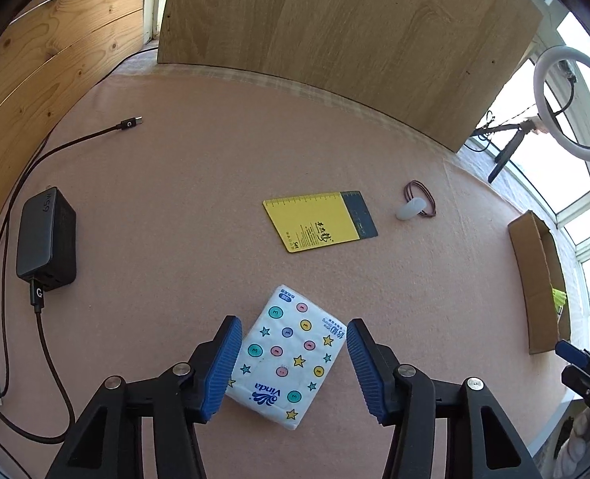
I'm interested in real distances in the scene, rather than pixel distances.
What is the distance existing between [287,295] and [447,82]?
1.351ft

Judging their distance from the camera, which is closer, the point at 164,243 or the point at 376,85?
the point at 164,243

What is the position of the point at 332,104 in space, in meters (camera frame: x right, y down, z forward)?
(0.053, -0.196, 0.314)

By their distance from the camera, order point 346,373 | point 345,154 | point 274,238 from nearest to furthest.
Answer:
1. point 346,373
2. point 274,238
3. point 345,154

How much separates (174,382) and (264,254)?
0.407 feet

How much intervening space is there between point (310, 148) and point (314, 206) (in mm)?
78

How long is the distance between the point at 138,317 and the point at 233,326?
0.085 m

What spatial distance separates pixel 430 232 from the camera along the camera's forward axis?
25.1 centimetres

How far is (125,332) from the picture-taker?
0.416ft

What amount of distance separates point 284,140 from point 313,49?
0.177 metres

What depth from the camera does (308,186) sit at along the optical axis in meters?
0.224

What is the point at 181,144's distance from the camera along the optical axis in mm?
205

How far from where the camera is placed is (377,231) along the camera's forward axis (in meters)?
0.225

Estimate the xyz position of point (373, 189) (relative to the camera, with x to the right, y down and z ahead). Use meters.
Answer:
(0.084, -0.055, 0.251)

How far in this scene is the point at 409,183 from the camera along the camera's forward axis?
0.274m

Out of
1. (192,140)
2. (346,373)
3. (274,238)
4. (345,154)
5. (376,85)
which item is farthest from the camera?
(376,85)

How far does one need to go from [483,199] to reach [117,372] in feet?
1.797

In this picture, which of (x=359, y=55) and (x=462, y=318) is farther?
(x=359, y=55)

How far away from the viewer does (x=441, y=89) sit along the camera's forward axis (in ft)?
0.971

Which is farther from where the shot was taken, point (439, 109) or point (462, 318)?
point (439, 109)

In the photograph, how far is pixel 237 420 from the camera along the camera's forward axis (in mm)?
124

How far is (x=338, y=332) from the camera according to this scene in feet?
0.465

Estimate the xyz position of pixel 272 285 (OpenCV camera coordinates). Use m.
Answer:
(-0.016, 0.033, 0.173)
